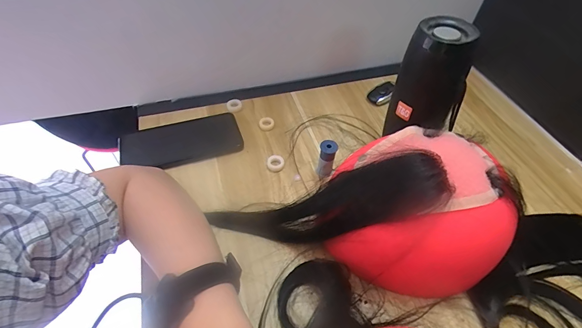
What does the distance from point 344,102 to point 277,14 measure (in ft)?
0.663

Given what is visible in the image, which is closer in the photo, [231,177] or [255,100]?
[231,177]

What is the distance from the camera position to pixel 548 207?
39.6 cm

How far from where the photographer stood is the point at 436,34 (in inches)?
12.69

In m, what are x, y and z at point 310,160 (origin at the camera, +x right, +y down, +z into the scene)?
(0.028, -0.005, 0.440)

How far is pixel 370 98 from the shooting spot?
519 mm

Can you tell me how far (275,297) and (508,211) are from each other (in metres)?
0.228

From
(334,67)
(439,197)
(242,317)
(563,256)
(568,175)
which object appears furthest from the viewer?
(334,67)

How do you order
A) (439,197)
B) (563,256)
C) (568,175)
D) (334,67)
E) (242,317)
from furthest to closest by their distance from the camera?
(334,67) > (568,175) > (563,256) > (439,197) > (242,317)

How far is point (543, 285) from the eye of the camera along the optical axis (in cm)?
33.4

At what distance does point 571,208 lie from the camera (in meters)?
0.397

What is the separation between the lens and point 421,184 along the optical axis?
0.260 metres

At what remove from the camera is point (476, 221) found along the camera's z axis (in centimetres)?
26.0

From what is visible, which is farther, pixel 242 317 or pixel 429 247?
pixel 429 247

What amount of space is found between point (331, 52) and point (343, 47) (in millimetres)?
23

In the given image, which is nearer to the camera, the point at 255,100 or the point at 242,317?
the point at 242,317

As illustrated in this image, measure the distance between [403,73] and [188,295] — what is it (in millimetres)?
314

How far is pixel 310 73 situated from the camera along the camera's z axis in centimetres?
53.8

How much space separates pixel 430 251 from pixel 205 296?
0.188 m

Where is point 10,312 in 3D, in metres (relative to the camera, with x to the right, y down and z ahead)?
(-0.178, 0.094, 0.198)

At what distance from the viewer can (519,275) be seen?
0.338 m

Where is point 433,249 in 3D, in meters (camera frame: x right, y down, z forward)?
(0.121, 0.073, 0.264)

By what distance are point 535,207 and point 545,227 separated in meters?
0.030
